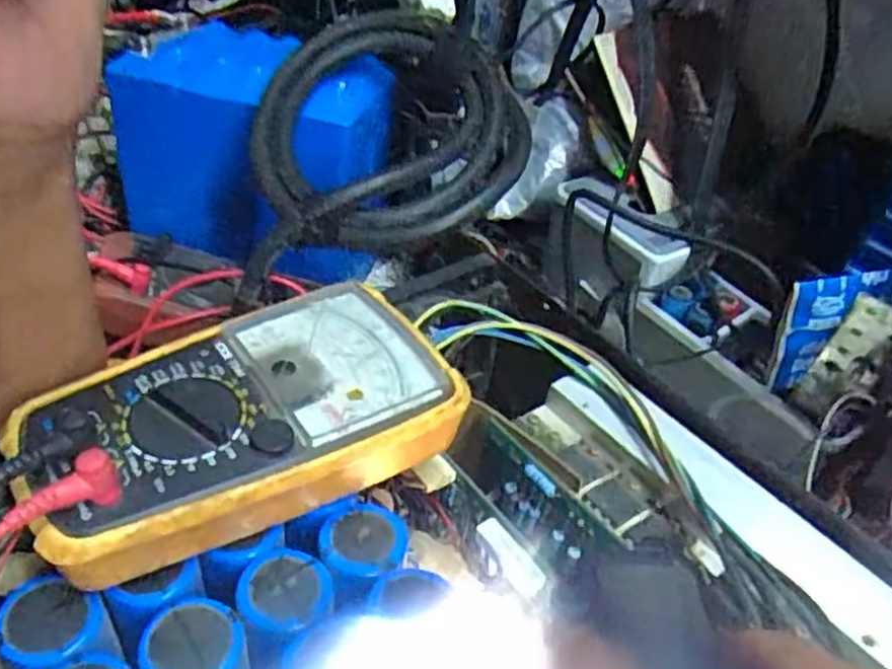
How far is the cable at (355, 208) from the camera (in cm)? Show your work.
Opposite edges: (476, 41), (238, 307)
Real span ≈ 21.8 cm
Span in the image = √((476 - 238)² + (307 - 41)²) = 357 px
Focal length ≈ 750 px
Distance from the camera = focal length × real span / span in the image = 750 × 21.8 / 357 = 45.8 cm
